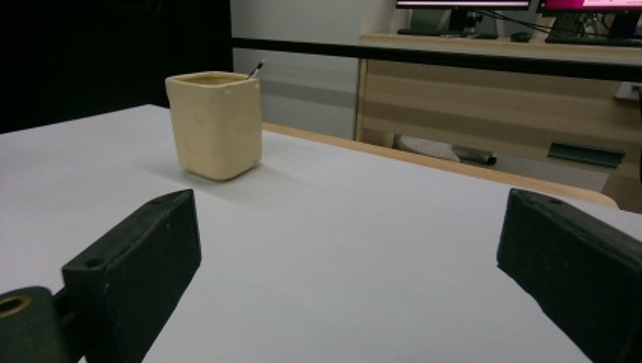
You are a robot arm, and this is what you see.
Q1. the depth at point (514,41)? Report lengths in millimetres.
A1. 1273 mm

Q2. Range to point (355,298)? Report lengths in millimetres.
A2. 224 mm

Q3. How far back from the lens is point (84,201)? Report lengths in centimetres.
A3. 32.8 cm

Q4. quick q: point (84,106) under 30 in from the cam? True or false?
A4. false

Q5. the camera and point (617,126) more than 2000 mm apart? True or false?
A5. false

